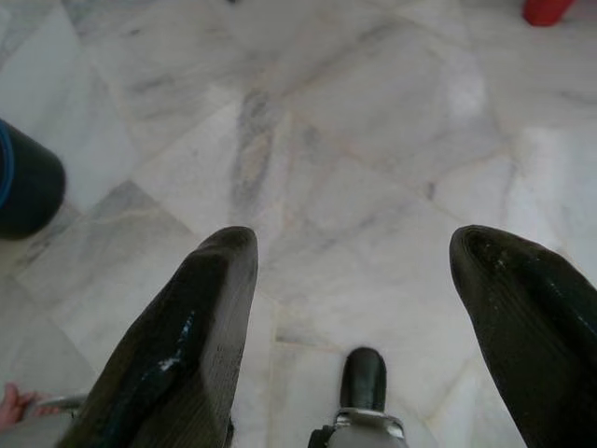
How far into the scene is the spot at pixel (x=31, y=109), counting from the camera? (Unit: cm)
Around 94.0 centimeters.
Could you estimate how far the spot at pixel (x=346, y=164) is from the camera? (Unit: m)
I'd say 0.758 meters.
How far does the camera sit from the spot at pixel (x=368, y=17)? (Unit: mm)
Depth: 875 millimeters.
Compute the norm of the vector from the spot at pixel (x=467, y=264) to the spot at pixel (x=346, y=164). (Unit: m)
It's about 0.682 meters.
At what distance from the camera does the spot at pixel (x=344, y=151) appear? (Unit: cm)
I'd say 77.1 centimeters.
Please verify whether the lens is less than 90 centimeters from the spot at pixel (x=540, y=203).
yes
